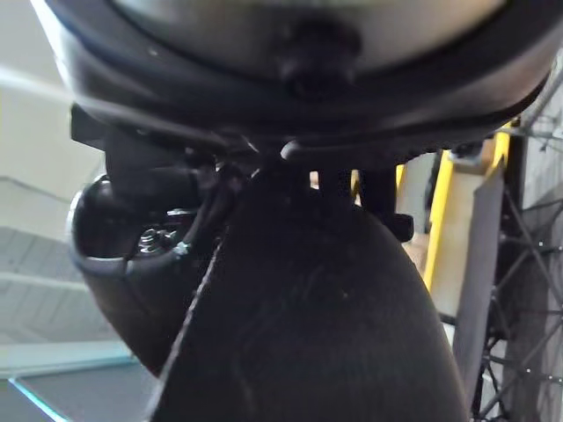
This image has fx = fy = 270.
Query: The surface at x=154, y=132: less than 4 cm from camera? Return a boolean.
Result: false
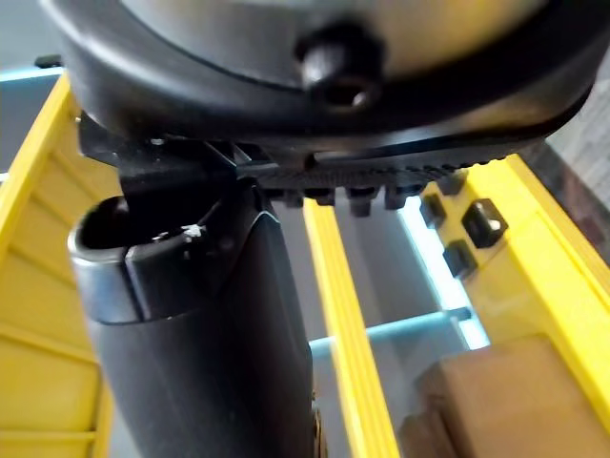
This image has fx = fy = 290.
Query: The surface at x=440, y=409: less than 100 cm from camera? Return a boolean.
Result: true
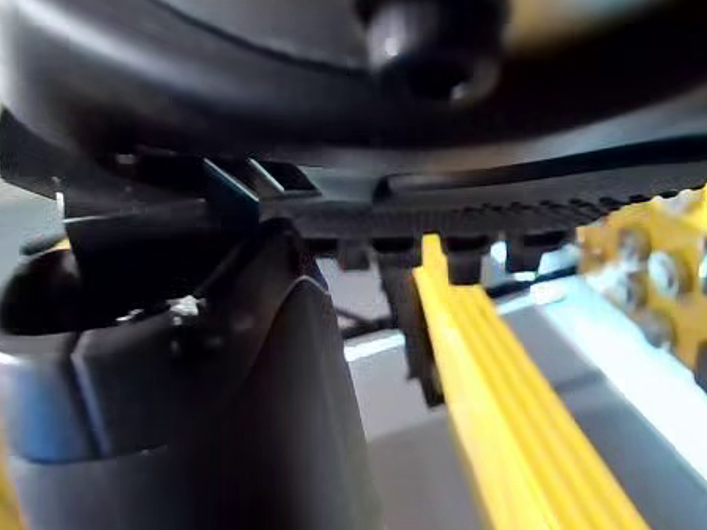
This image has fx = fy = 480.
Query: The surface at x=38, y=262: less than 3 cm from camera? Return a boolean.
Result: false
